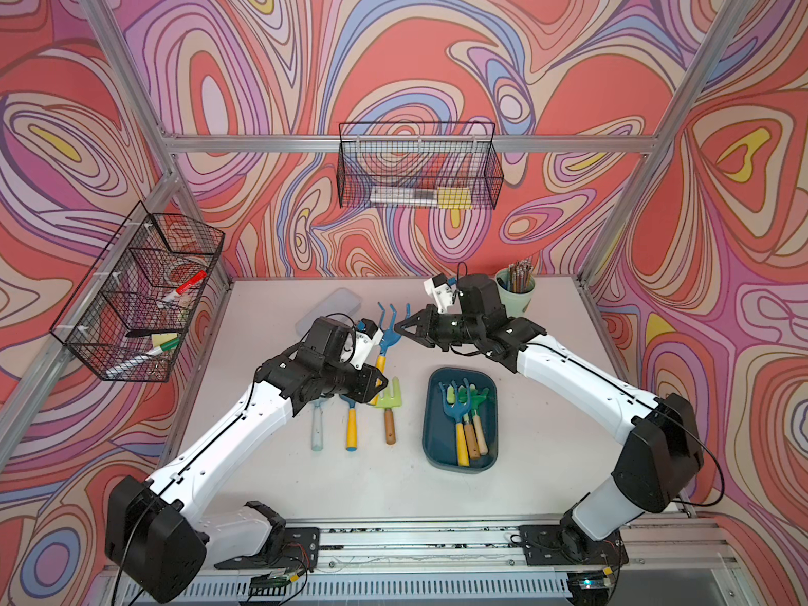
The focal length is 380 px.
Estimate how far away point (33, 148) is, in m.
0.597
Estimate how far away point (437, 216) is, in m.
1.108
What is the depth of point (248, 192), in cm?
103.5
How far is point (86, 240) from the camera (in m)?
0.703
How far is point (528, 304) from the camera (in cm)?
103.7
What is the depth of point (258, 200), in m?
1.053
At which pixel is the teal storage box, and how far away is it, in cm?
(439, 440), 86.9 cm
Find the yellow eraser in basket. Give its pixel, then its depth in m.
(461, 194), 0.927 m
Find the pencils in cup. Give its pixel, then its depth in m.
(520, 272), 0.995 m
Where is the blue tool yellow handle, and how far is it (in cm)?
(457, 410), 92.6 cm
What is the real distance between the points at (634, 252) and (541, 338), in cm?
67.2
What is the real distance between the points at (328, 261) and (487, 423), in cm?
69.0
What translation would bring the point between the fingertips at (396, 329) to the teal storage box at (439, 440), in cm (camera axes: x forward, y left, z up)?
8.9, -10.2, -25.8
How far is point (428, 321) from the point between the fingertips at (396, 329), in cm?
11.1
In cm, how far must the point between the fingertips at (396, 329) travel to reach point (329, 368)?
19.4
